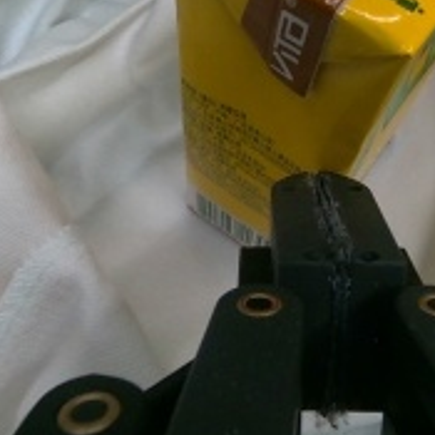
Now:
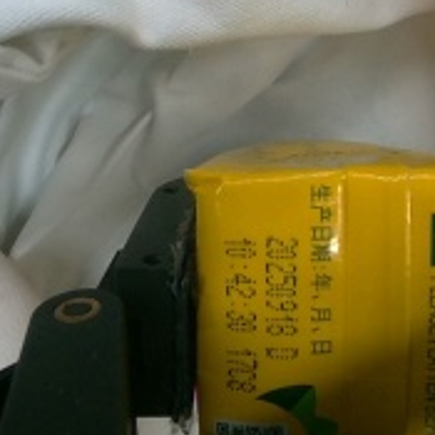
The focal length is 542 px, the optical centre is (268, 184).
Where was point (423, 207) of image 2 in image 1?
out of view
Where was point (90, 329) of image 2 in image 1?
on the gripper
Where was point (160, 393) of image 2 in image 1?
on the gripper
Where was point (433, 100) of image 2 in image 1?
hidden
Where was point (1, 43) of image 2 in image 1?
out of view
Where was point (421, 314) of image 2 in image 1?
out of view
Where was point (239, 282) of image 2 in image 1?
out of view
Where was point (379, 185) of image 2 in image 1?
out of view
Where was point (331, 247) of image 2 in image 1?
out of view
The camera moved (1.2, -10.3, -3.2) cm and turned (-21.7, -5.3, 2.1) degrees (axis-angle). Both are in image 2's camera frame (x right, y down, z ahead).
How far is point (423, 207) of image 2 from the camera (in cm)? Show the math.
Same point in image 1: out of view, so can't triangulate
Depth by eye ~ 7.1 cm
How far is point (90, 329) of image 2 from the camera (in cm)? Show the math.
Same point in image 1: it moves with the camera, so can't triangulate
Depth by eye ~ 6.5 cm
